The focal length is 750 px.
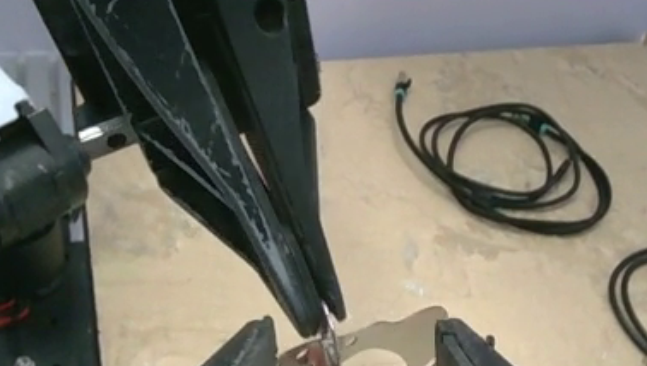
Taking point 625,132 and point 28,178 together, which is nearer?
point 28,178

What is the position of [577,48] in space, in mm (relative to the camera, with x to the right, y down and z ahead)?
(324, -171, 927)

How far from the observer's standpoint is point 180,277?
598 millimetres

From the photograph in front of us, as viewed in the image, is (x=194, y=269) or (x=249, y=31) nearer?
(x=249, y=31)

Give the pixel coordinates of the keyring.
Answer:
(404, 337)

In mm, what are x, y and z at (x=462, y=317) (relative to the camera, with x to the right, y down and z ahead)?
(114, 109, 599)

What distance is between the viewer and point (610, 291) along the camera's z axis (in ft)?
2.078

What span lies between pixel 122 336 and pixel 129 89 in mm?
385

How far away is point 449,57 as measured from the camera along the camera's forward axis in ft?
2.875

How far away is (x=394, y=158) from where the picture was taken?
0.731 metres

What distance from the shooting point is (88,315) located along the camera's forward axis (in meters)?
0.555

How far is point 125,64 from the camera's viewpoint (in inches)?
7.10

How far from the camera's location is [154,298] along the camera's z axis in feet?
1.911

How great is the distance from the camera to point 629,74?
2.952ft

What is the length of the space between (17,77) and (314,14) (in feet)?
1.024

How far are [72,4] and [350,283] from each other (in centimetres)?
45.3

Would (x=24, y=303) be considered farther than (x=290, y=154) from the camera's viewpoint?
Yes

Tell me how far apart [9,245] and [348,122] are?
364 mm
